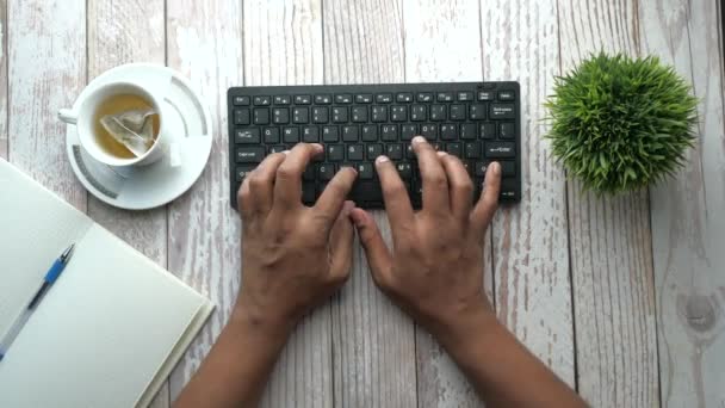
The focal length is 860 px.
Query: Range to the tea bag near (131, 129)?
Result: 81.2 centimeters
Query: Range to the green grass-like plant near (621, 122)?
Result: 75.4 centimeters
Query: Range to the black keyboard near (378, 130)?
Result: 84.4 centimeters
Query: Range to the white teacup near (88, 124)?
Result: 79.1 centimeters
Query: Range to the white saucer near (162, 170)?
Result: 84.7 centimeters
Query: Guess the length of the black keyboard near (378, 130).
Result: 28.5 centimeters
